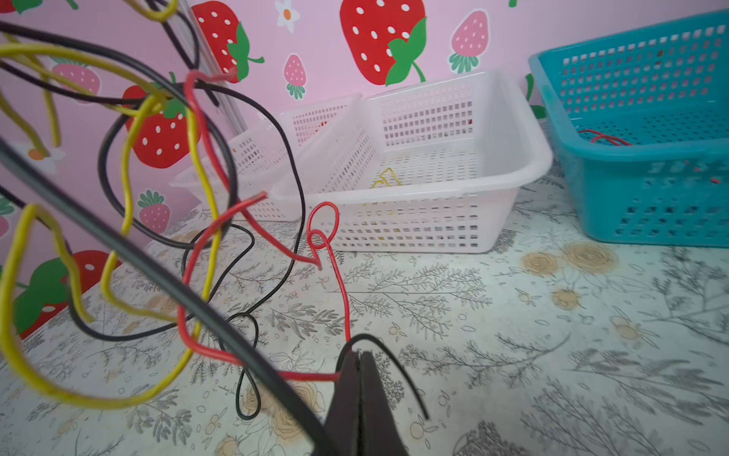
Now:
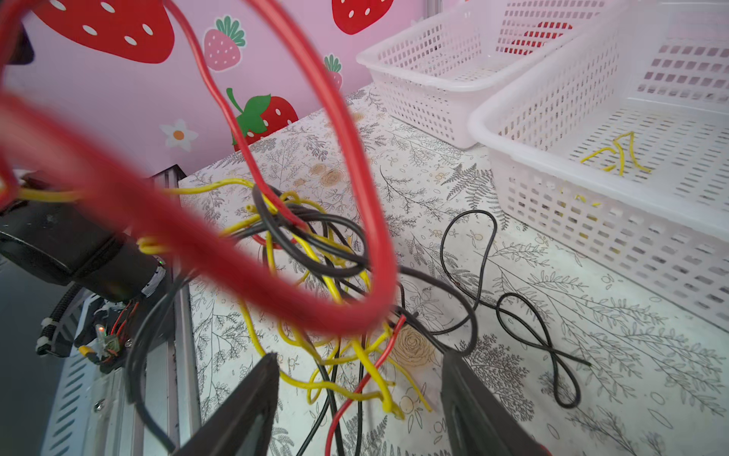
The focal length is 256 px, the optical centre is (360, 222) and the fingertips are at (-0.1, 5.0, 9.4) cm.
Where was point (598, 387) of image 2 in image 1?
[432, 334]
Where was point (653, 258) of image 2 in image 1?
[427, 230]
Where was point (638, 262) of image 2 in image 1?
[422, 237]
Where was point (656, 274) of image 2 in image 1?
[435, 239]
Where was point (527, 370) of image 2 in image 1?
[389, 358]
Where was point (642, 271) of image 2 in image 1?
[429, 242]
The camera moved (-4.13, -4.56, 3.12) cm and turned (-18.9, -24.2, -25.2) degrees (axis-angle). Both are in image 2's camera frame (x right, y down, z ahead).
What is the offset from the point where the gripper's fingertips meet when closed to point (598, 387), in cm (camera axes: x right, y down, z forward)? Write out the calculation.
In image 1: (432, 334)
Lens distortion: small
With the camera's turn undone = (432, 334) rotated by (18.9, 24.2, 25.2) degrees = (507, 301)
Parallax in x = 507 - 598 = -91 px
Pixels from centre = 507 - 360 = 147 px
Depth = (focal length * move right - pixels from centre * move ahead) / parallax = (256 * (-4.13) - 147 * 3.12) / (-91) = (-1057.28 - 458.64) / (-91) = -1515.92 / (-91) = 16.7 cm
Right of the camera ~ 15.7 cm
Down from the camera ~ 10.1 cm
From the fingertips = (right, down, depth) - fingertips = (15.7, 10.1, 16.7) - (-0.1, 5.0, 9.4) = (15.8, 5.1, 7.3) cm
Between the fingers? no
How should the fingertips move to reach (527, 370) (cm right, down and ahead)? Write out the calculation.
In image 1: (389, 358)
Lens distortion: small
With the camera's turn undone = (389, 358) rotated by (18.9, 24.2, 25.2) degrees = (452, 294)
Parallax in y = 294 - 370 = -76 px
Pixels from centre = 294 - 222 = 72 px
Depth = (focal length * move down - pixels from centre * move ahead) / parallax = (256 * (-4.56) - 72 * 3.12) / (-76) = (-1167.36 - 224.64) / (-76) = -1392 / (-76) = 18.3 cm
Right of the camera ~ 12.0 cm
Down from the camera ~ 9.9 cm
From the fingertips = (right, down, depth) - fingertips = (12.0, 9.9, 18.3) - (-0.1, 5.0, 9.4) = (12.1, 4.9, 8.9) cm
Between the fingers? no
